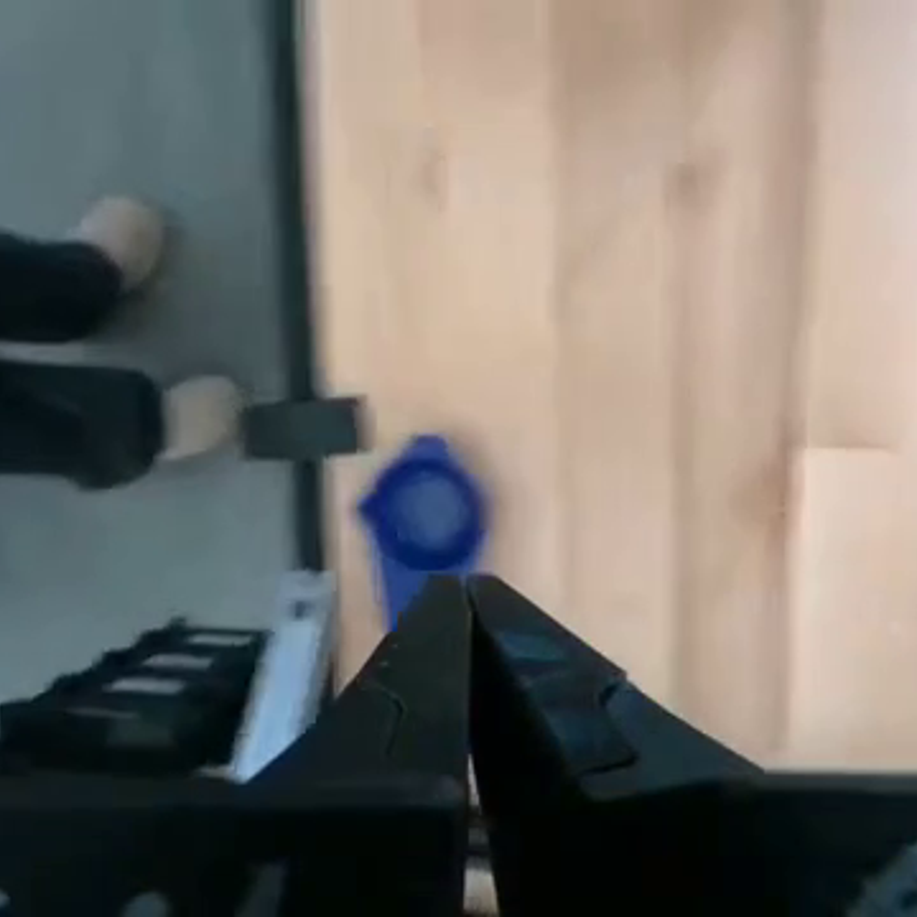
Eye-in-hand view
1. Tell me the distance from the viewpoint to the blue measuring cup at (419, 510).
14.0in
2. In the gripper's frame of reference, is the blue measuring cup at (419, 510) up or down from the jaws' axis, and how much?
down by 3.5in
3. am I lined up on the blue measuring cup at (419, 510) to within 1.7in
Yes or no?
no
